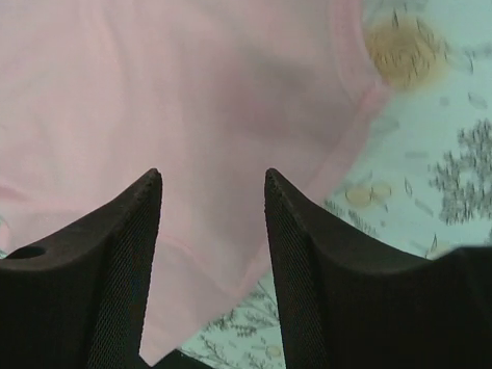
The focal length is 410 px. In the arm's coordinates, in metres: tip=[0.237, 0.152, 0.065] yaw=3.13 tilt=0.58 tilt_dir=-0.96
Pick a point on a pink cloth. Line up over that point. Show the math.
Pink cloth: at (92, 28)
Spot straight below the gripper: (253, 124)
Error right in the picture ≈ -0.085 m
Error up in the picture ≈ 0.040 m
Picture right, in the arm's axes = (cos(yaw), sin(yaw)) = (cos(3.13), sin(3.13)) = (-1.000, 0.012)
Picture up, in the arm's axes = (-sin(yaw), cos(yaw)) = (-0.012, -1.000)
Move = error right * picture right + error up * picture up = -0.085 * (-1.000, 0.012) + 0.040 * (-0.012, -1.000) = (0.085, -0.041) m
Target = tip + move = (0.237, 0.152) + (0.085, -0.041) = (0.322, 0.111) m
Distance to move = sqrt(0.085^2 + (-0.041)^2) = 0.094 m
Lined up before moving (within 0.02 m)? 0.094 >= 0.02, so no
